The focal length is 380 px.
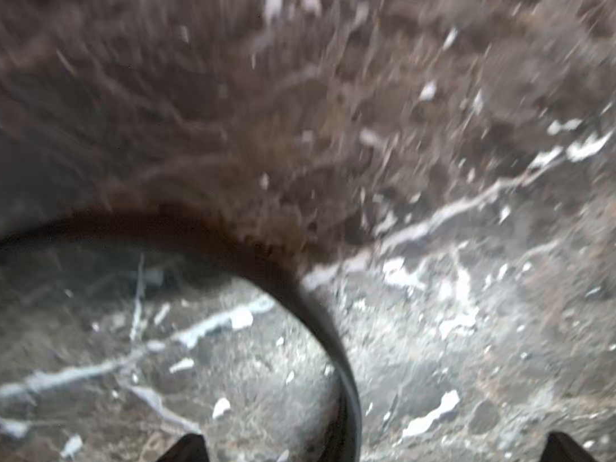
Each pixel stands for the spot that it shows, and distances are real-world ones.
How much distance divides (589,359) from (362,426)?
0.123 meters

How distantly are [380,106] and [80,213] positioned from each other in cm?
11.2

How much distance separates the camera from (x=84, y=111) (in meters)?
0.141

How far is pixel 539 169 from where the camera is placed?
15.3cm

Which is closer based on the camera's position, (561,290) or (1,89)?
(1,89)

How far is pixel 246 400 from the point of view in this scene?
0.163m

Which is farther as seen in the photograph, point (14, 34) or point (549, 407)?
point (549, 407)

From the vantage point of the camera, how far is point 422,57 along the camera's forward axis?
14.2 centimetres

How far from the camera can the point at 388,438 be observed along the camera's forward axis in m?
0.171

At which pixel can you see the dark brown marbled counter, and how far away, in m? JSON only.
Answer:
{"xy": [602, 173], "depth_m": 0.155}

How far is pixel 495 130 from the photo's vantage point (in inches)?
5.85

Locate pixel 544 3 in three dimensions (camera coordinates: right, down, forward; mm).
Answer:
(95, -86, 141)

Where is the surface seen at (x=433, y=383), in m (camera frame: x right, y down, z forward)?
(0.059, 0.066, 0.168)

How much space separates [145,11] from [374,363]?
0.487 feet

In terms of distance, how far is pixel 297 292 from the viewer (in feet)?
0.512

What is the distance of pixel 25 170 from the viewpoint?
144mm

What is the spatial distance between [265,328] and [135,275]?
0.050m
